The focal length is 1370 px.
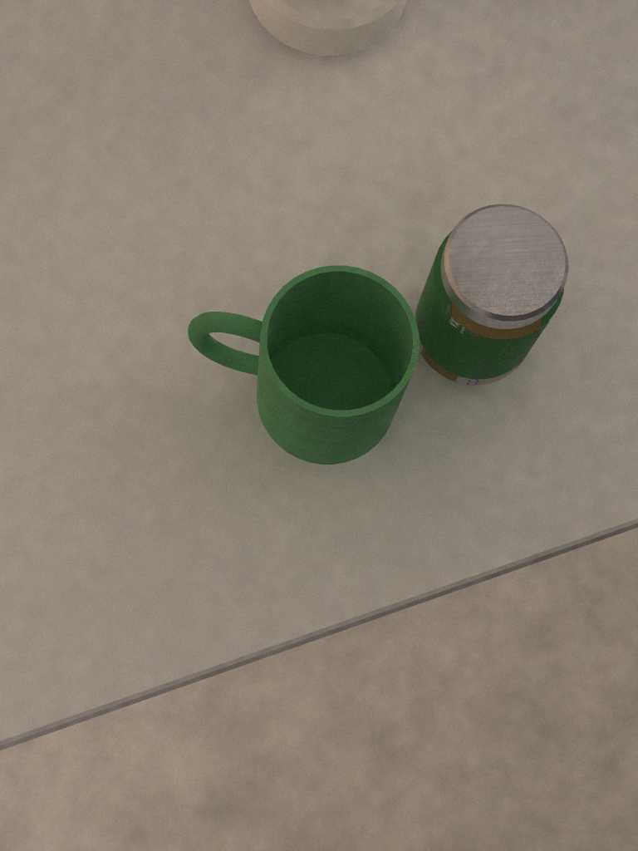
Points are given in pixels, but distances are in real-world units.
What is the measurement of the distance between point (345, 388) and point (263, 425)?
4.7cm

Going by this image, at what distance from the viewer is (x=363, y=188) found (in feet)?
2.459

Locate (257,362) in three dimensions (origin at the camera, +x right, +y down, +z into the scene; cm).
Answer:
(-3.1, -3.2, 69.1)

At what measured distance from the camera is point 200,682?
62.47 inches

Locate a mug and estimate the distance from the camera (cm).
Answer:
[323, 361], 71.8 cm

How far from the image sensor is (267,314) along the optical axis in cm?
62.9

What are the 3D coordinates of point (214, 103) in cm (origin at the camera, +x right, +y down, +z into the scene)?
(-5.8, -17.8, 75.7)

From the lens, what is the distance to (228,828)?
1.546 m

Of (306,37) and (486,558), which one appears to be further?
(306,37)

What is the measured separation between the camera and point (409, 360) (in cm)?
63.8

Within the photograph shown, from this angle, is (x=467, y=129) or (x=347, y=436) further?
(x=467, y=129)

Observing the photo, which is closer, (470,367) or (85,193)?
(470,367)

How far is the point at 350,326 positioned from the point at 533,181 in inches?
5.58

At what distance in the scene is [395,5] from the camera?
0.746 metres

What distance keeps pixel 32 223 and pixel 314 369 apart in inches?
6.70

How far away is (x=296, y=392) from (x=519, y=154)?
188mm

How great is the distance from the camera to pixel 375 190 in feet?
2.459

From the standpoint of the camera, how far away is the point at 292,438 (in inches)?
26.68
